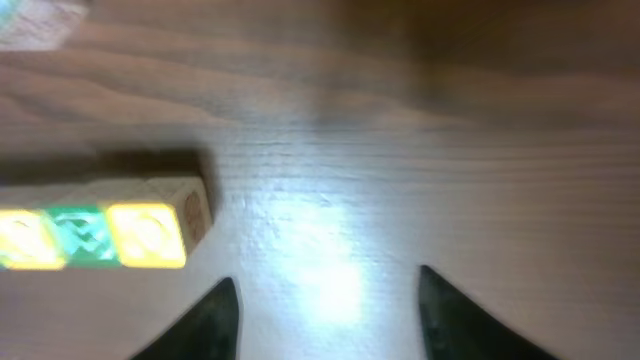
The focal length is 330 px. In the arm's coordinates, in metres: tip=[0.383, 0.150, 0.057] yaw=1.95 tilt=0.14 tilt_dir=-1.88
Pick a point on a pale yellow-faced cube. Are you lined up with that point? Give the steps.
Pale yellow-faced cube: pixel (143, 223)
Spot straight below the gripper: (332, 205)
Error right in the image ≈ -0.078 m
Error up in the image ≈ 0.001 m
Image right, in the arm's axes = (cos(yaw), sin(yaw)) = (cos(1.95), sin(1.95)) = (-0.370, 0.929)
Image up, in the arm's axes = (-sin(yaw), cos(yaw)) = (-0.929, -0.370)
Move = error right · image right + error up · image up = -0.078 · (-0.370, 0.929) + 0.001 · (-0.929, -0.370) = (0.028, -0.073) m
Goal = tip + move = (0.383, 0.150) + (0.028, -0.073) = (0.411, 0.077) m
Distance to move = √(0.028² + (-0.073)²) = 0.078 m
Lined up (within 0.02 m)? 0.078 ≥ 0.02, so no
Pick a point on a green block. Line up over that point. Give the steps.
Green block: pixel (78, 221)
Spot straight below the gripper: (332, 205)
Error right in the image ≈ -0.109 m
Error up in the image ≈ 0.000 m
Image right, in the arm's axes = (cos(yaw), sin(yaw)) = (cos(1.95), sin(1.95)) = (-0.370, 0.929)
Image up, in the arm's axes = (-sin(yaw), cos(yaw)) = (-0.929, -0.370)
Move = error right · image right + error up · image up = -0.109 · (-0.370, 0.929) + 0.000 · (-0.929, -0.370) = (0.040, -0.101) m
Goal = tip + move = (0.383, 0.150) + (0.040, -0.101) = (0.423, 0.049) m
Distance to move = √(0.040² + (-0.101)²) = 0.109 m
Lined up before moving (within 0.02 m)? 0.109 ≥ 0.02, so no
